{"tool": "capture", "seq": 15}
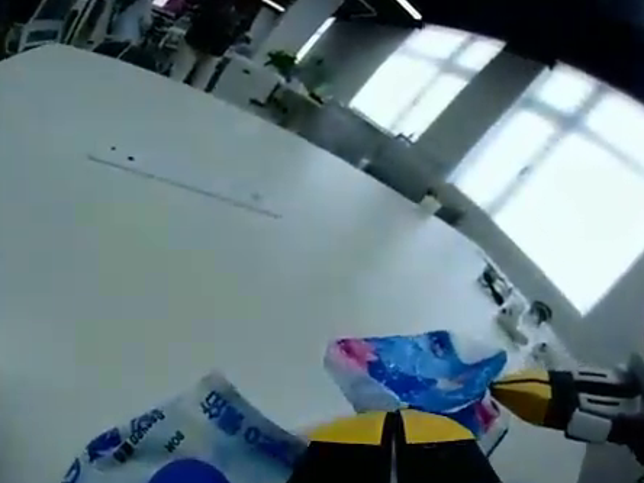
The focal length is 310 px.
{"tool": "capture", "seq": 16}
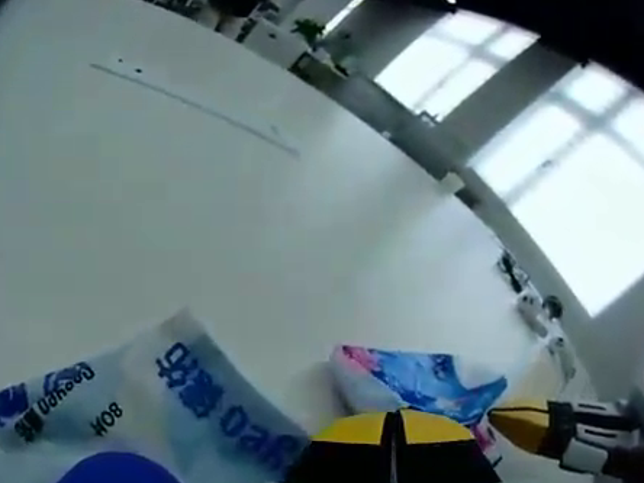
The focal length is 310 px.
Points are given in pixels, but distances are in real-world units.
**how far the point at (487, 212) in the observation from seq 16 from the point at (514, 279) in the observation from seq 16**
Approx. 5.1 feet.

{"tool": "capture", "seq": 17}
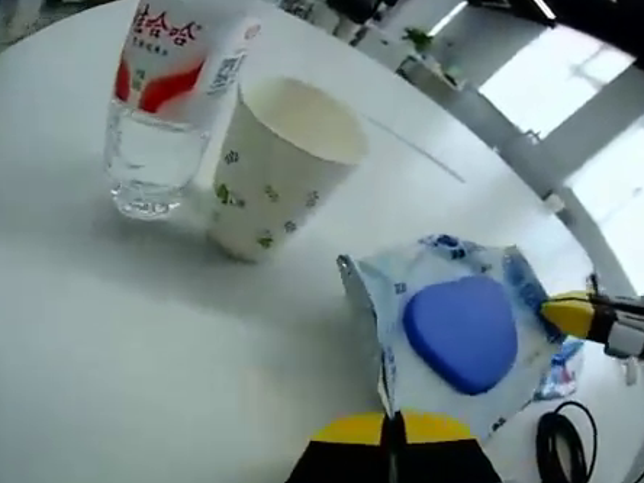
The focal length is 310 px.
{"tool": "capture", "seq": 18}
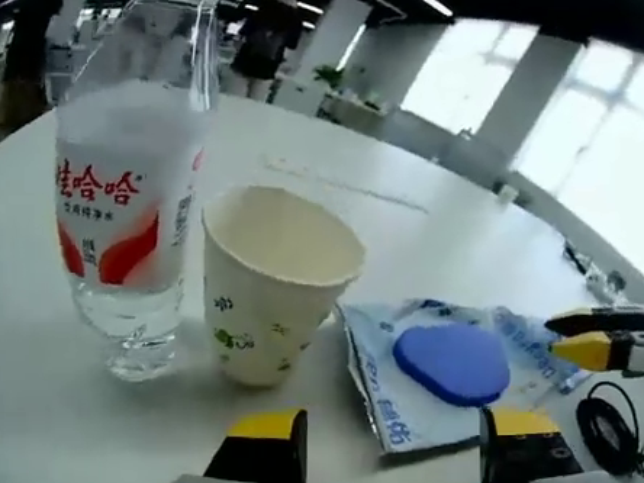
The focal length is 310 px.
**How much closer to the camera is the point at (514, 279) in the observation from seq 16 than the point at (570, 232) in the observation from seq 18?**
3.2 feet.

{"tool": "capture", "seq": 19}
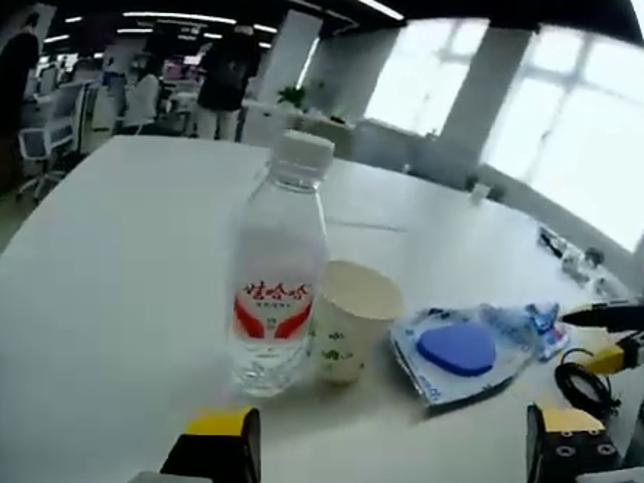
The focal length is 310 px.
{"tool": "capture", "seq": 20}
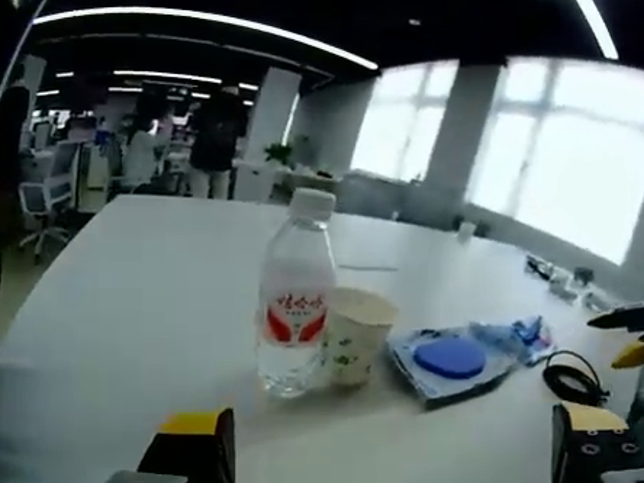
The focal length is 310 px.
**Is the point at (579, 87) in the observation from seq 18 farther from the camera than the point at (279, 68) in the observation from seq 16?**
Yes.

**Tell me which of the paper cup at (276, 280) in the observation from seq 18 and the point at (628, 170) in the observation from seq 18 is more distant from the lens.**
The point at (628, 170) in the observation from seq 18.

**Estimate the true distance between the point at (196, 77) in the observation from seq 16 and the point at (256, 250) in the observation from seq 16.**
Approx. 1.0 feet.

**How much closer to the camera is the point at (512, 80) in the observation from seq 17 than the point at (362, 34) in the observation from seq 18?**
6.0 feet.

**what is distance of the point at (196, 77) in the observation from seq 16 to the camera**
Approx. 1.1 feet.

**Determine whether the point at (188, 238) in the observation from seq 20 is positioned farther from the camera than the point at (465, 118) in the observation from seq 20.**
No.

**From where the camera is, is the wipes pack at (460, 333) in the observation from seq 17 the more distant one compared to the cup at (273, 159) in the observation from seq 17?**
Yes.

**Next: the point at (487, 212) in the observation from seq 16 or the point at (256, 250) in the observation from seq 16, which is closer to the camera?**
The point at (256, 250) in the observation from seq 16.

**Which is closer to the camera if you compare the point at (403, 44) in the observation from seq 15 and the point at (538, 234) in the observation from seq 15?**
The point at (538, 234) in the observation from seq 15.

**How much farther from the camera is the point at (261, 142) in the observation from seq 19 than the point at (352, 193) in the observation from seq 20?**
1.5 feet.

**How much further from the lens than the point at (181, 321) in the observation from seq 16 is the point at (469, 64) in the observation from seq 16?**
Approx. 8.6 feet.

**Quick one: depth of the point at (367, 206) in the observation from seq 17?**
Approx. 0.9 feet.

